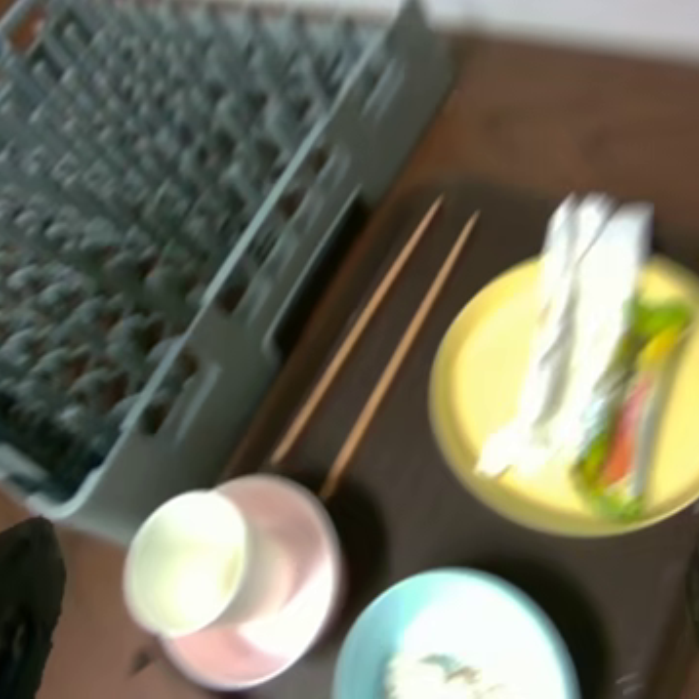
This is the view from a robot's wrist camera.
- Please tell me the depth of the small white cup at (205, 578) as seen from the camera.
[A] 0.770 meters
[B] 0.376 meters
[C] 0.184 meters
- B
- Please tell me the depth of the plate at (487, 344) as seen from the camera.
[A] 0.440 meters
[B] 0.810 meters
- A
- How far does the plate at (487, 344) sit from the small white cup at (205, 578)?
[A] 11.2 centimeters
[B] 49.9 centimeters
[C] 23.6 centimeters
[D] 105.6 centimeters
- C
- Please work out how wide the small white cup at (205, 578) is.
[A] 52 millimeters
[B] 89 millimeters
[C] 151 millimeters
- B
